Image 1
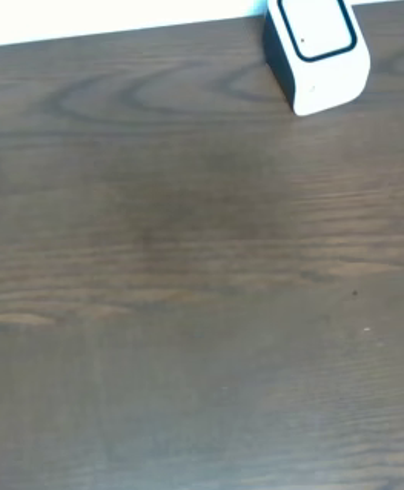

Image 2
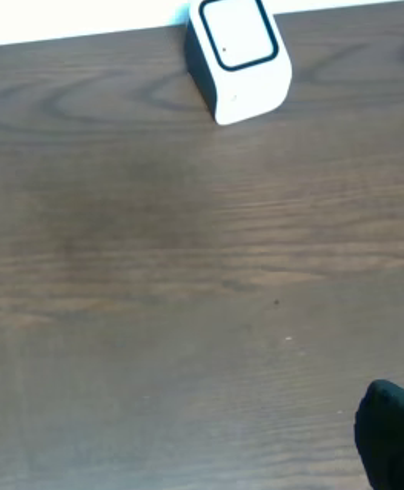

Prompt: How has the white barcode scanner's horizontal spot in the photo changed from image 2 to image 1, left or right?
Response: right

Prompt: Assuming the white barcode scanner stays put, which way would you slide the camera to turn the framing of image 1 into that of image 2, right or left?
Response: right

